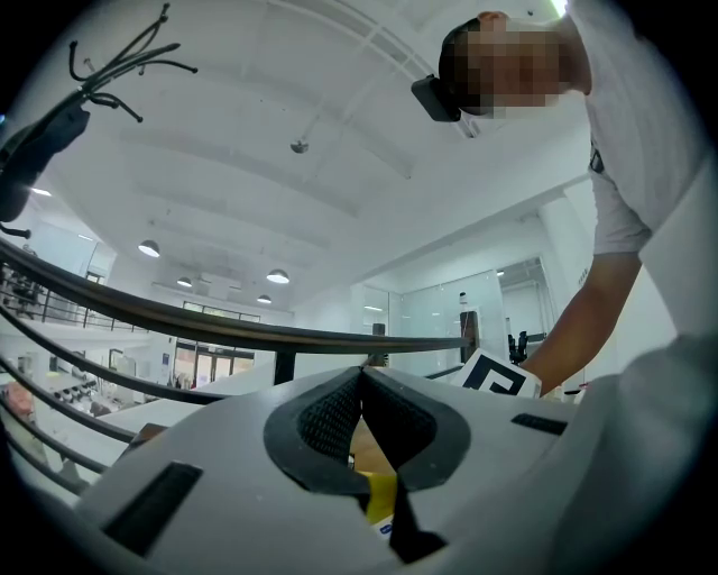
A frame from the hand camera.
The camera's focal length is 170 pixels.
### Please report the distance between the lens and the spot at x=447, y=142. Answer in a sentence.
The spot at x=447, y=142 appears at a camera distance of 7.6 feet.

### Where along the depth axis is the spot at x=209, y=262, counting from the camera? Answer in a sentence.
The spot at x=209, y=262 sits 19.9 feet from the camera.

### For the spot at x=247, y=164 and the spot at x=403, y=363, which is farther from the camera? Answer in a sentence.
In this photo, of the spot at x=247, y=164 and the spot at x=403, y=363, the more distant one is the spot at x=403, y=363.

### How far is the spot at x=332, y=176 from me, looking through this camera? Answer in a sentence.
From the lens, the spot at x=332, y=176 is about 10.9 feet away.

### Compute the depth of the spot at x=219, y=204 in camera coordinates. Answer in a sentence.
The camera sees the spot at x=219, y=204 at a depth of 12.1 feet.

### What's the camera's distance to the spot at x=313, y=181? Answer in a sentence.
From the lens, the spot at x=313, y=181 is about 11.2 feet away.

